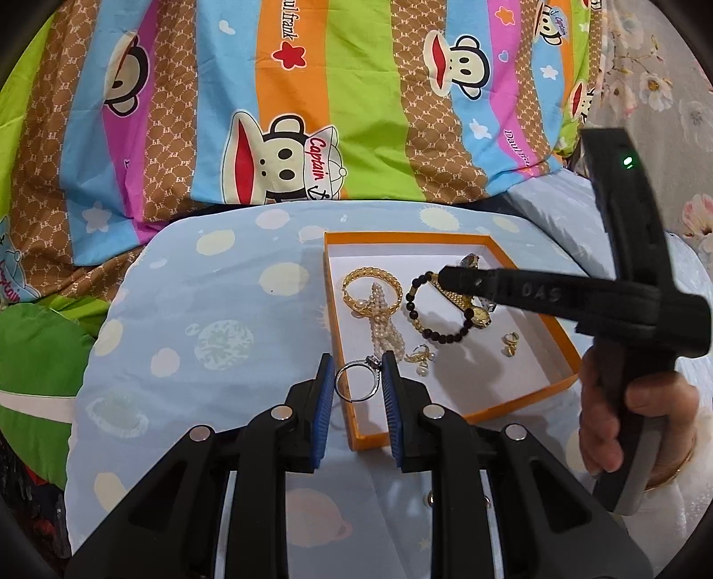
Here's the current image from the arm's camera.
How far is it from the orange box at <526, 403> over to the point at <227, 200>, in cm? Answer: Around 47.2 centimeters.
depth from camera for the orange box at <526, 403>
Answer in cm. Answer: I'd estimate 16.7 centimeters.
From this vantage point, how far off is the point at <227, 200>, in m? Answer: Its depth is about 0.396 meters.
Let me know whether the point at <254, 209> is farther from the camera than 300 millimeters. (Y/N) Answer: Y
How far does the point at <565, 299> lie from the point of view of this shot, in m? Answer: Maybe 0.083 meters.
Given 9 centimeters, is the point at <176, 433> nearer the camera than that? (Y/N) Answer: N
